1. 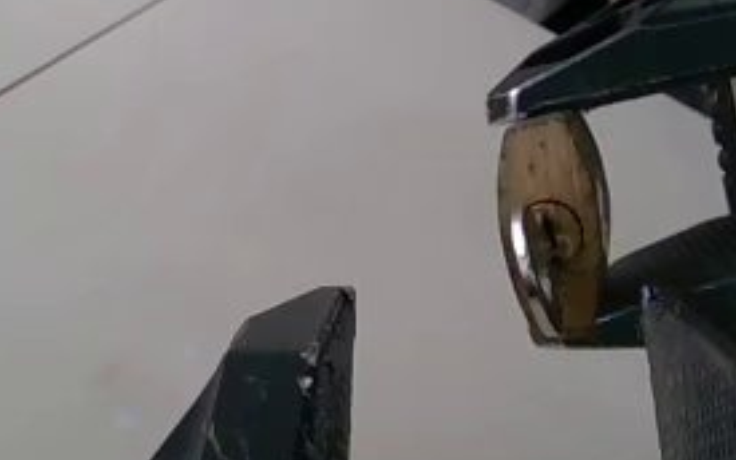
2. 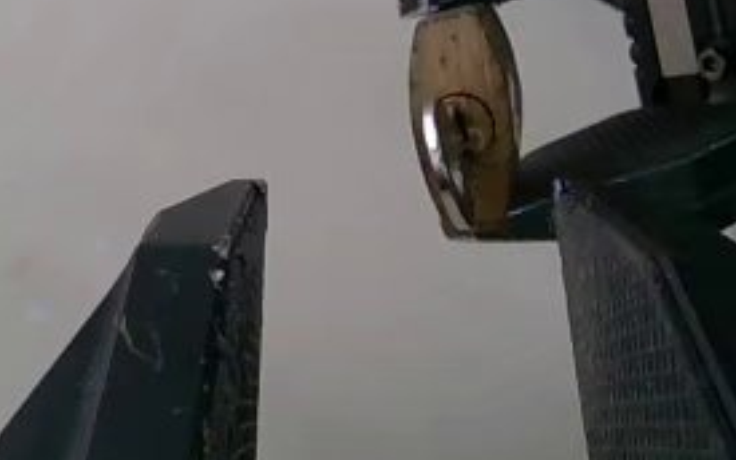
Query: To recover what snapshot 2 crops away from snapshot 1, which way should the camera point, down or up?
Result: Up.
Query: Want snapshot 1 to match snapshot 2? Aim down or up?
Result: Down.
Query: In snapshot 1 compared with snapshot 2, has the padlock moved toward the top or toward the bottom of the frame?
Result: Toward the bottom.
